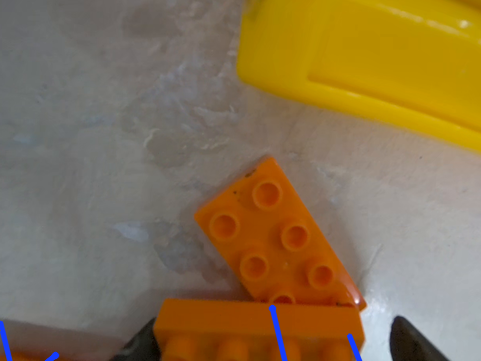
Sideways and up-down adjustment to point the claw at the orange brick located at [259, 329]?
0.005 metres to the left and 0.011 metres up.
